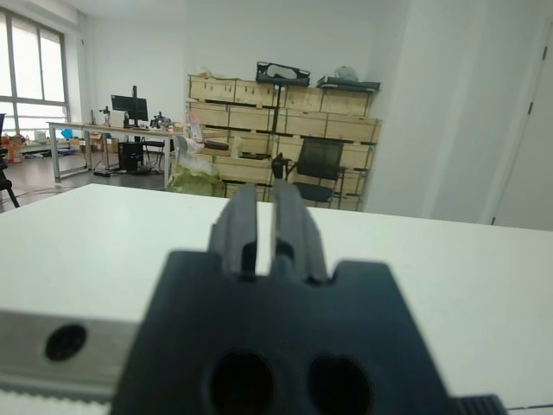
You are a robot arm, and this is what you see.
<question>Which would the camera see as farther away: the monitor at (130, 105) or the surface at (168, 23)?</question>
<answer>Out of the monitor at (130, 105) and the surface at (168, 23), the one further from the camera is the surface at (168, 23).</answer>
<question>Report the point-to-point distance between the monitor at (130, 105) and the surface at (168, 23). Round it.</question>
<answer>The real-world distance between the monitor at (130, 105) and the surface at (168, 23) is approximately 181 cm.</answer>
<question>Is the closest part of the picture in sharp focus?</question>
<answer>No, it's blurry.</answer>
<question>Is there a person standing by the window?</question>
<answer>No, there is nobody standing by the window.</answer>
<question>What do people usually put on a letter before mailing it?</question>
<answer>A postage stamp</answer>
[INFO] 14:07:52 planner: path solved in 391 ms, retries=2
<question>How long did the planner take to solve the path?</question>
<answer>The planner took 391 ms to solve the path.</answer>
<question>Please give distance of the black office chair at (319, 168) from the surface at (399, 86). Round it.</question>
<answer>Straight-line distance, the black office chair at (319, 168) to the surface at (399, 86): 99 cm.</answer>
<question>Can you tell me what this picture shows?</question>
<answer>It shows a dark gripper in front of a white tabletop, with a workroom behind it containing stacked wooden crates, chairs and a desk by a window.</answer>
